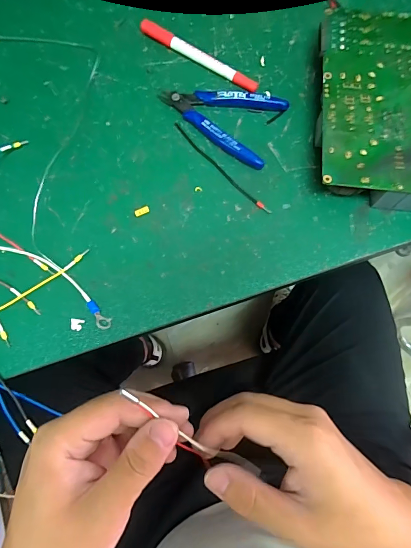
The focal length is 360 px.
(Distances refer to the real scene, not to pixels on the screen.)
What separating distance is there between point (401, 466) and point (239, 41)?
1.780ft

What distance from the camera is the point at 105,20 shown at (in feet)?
1.256

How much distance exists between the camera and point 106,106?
13.85 inches

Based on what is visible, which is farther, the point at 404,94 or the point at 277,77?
the point at 277,77

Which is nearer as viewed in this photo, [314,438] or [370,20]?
[314,438]

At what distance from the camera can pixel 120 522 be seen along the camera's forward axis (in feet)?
0.628

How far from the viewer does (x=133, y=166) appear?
1.103 ft

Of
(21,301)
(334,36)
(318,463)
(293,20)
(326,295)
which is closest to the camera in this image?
(318,463)

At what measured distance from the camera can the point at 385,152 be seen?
30.4 centimetres

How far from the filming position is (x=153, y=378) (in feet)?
3.338

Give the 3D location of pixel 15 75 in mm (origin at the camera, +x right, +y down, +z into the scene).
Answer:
(-192, -201, 360)

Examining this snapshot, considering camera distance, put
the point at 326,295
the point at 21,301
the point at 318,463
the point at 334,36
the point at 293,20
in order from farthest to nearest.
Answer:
the point at 326,295, the point at 293,20, the point at 334,36, the point at 21,301, the point at 318,463

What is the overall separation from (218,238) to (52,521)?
0.747 ft

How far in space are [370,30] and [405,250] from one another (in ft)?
3.111

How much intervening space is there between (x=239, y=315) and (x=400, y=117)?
79.2 cm

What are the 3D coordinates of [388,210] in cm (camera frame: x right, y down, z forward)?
(16.9, -5.8, 33.0)

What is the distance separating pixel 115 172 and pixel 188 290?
0.433ft

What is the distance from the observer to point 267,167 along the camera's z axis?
0.340 m

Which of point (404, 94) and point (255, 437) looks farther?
point (404, 94)

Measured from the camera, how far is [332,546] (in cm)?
20.5

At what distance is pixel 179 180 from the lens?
0.334 meters

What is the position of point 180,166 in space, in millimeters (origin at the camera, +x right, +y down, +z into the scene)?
(-23, -102, 339)

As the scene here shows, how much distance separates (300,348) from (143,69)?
1.340ft
